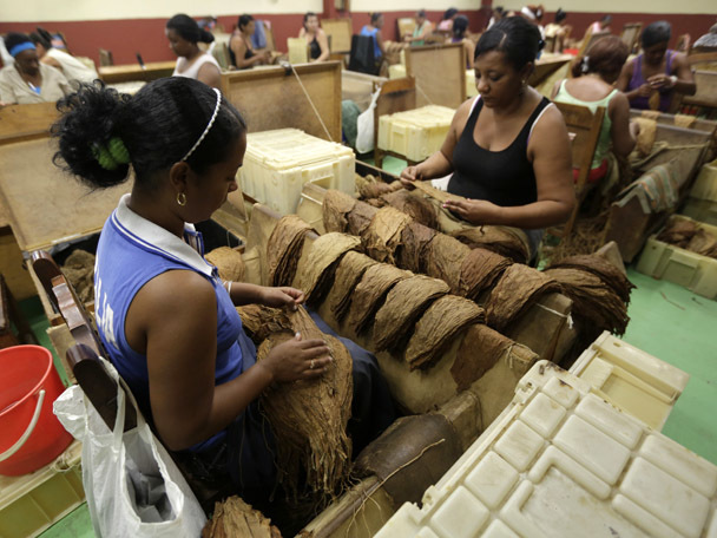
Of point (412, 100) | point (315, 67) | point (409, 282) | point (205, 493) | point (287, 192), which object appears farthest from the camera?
point (412, 100)

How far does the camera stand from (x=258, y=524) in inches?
39.3

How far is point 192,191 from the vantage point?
0.99 m

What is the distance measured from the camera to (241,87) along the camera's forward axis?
2.97 m

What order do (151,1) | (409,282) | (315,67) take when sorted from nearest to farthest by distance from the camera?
(409,282) → (315,67) → (151,1)

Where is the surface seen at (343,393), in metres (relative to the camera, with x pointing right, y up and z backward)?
(-0.05, -0.41, -1.25)

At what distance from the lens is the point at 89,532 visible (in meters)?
1.78

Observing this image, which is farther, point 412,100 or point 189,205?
point 412,100

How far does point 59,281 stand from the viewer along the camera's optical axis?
3.51 feet

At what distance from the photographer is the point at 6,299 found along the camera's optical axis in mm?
2350

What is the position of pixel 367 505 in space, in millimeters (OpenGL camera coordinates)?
(23, -678, -1086)

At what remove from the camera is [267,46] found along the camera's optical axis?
9027 mm

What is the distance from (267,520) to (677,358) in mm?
3071

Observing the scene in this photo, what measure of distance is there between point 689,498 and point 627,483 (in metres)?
0.11

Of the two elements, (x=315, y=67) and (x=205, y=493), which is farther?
(x=315, y=67)

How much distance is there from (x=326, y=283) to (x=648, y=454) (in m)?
1.27

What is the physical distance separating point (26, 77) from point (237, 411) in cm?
502

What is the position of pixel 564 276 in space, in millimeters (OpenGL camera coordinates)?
(848, -32, -1608)

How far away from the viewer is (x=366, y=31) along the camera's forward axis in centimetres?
865

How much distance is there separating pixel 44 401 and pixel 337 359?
4.75 ft

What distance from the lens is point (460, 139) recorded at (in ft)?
7.18

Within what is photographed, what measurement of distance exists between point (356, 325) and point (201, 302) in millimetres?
882

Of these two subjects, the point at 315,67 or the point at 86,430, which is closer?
the point at 86,430
